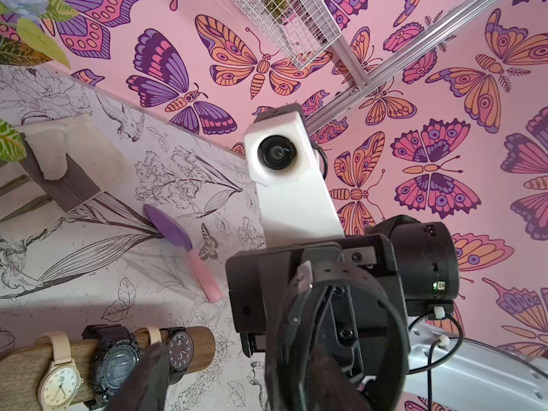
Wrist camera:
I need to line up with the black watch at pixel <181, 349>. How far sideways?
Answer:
70 millimeters left.
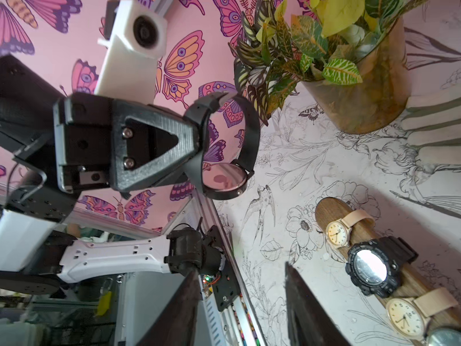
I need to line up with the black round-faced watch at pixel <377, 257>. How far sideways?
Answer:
150 millimeters right.
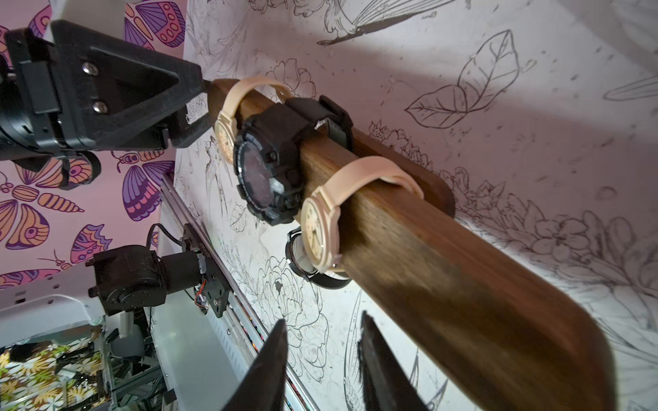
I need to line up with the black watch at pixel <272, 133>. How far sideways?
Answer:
27 millimeters left.
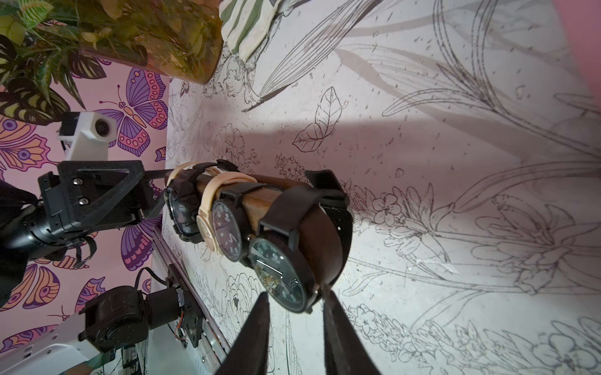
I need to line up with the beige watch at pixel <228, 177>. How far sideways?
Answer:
54 millimeters left.
